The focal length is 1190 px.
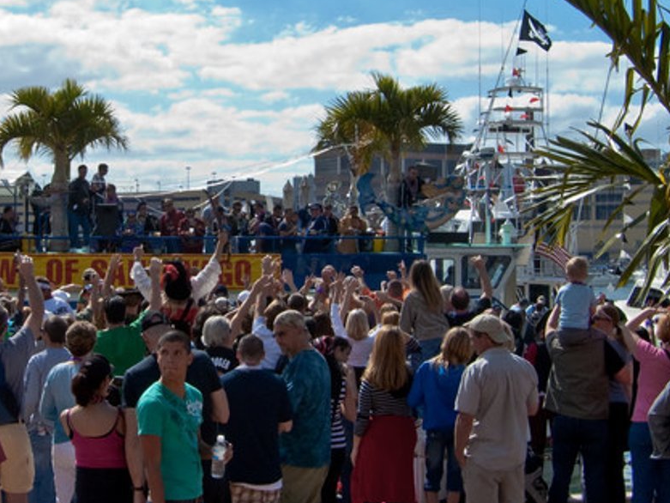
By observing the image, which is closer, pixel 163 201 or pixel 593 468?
pixel 593 468

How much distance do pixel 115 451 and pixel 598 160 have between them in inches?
115

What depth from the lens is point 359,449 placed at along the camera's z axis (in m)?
8.21

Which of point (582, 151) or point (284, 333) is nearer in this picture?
point (582, 151)

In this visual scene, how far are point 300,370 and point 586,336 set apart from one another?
8.23ft

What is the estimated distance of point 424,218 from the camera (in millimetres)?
28159

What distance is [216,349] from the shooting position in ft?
25.3

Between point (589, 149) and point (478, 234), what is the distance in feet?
81.3

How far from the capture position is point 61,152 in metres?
30.6

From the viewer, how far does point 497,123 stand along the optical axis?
97.3ft

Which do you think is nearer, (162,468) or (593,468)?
(162,468)

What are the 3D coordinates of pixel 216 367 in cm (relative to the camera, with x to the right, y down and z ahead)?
(-74, 72, 738)

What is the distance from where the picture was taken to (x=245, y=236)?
24790 millimetres

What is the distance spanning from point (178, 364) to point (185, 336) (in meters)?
0.16

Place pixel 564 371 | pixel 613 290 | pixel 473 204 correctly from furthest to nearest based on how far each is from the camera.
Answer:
pixel 473 204 → pixel 564 371 → pixel 613 290

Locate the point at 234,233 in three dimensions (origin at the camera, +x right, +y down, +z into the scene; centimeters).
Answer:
(-218, -40, 2571)

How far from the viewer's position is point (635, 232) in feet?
20.4

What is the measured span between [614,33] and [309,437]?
11.2ft

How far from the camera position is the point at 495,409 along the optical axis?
25.7ft

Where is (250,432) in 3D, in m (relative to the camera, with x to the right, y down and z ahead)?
(-0.51, 1.07, 7.14)

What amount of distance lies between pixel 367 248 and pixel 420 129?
8.17 metres

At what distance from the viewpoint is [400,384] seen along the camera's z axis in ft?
26.8

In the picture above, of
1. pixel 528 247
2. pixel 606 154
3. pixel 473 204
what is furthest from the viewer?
pixel 473 204
